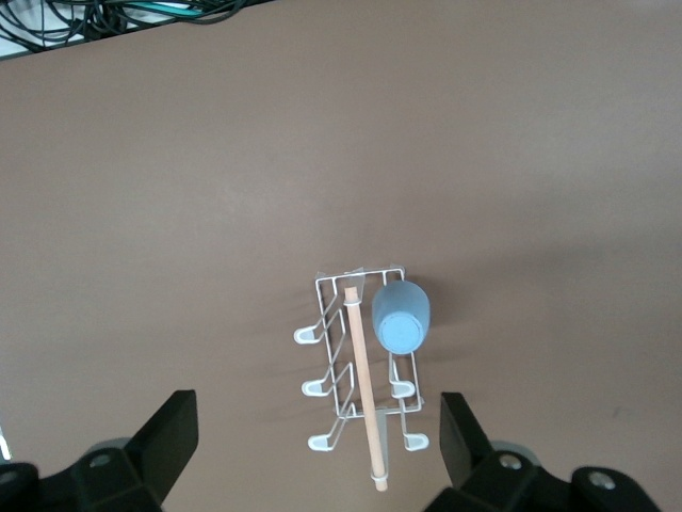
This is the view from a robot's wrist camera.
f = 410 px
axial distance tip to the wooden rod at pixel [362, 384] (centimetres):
30.3
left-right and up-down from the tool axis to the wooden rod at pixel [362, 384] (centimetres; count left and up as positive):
(-3.1, -10.7)
